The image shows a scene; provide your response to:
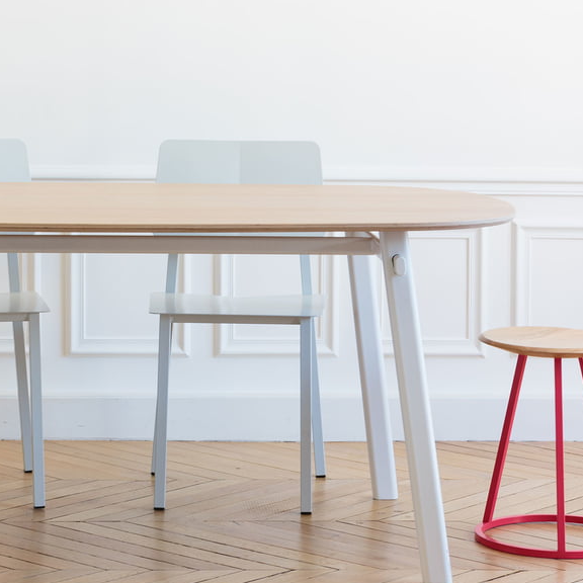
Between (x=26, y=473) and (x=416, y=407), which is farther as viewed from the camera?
(x=26, y=473)

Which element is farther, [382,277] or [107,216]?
[382,277]

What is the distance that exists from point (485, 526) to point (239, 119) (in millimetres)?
1909

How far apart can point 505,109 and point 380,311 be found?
0.70 metres

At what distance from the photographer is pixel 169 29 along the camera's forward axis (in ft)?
20.3

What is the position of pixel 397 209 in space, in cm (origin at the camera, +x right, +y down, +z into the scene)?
(20, -16, 407)

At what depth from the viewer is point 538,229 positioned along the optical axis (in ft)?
20.7

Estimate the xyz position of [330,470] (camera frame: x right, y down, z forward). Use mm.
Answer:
(105, 484, 5757)

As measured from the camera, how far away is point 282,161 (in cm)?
564

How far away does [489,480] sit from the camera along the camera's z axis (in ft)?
18.1

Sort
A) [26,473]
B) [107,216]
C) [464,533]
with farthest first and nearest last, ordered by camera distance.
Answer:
[26,473] > [464,533] > [107,216]

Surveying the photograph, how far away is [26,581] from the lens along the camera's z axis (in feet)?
13.7

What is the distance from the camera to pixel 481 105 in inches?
247

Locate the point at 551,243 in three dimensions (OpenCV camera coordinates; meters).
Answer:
(0.77, -0.14, 6.32)

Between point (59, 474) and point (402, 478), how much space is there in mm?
906

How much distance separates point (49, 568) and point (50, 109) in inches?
86.9

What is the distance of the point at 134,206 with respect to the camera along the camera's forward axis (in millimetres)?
4033

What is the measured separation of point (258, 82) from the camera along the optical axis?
622 centimetres

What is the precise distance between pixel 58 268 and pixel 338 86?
3.25 ft

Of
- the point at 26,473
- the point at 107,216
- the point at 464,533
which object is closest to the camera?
the point at 107,216

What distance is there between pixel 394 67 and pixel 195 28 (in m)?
0.59

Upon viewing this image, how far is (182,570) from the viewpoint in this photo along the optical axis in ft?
14.1

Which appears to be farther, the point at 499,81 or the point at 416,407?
the point at 499,81
